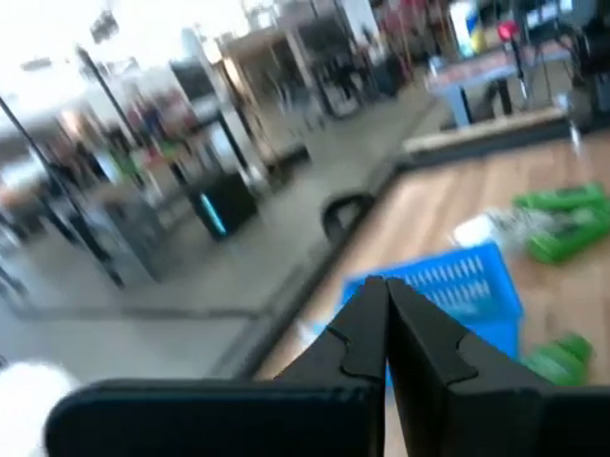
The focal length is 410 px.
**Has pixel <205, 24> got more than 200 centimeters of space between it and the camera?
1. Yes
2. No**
1

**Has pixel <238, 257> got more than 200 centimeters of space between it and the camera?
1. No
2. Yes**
2

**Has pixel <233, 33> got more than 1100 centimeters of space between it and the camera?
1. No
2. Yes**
1

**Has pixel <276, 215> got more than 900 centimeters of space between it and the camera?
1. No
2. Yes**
1

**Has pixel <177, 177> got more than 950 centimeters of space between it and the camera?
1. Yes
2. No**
2

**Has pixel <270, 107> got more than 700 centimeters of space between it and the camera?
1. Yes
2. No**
2

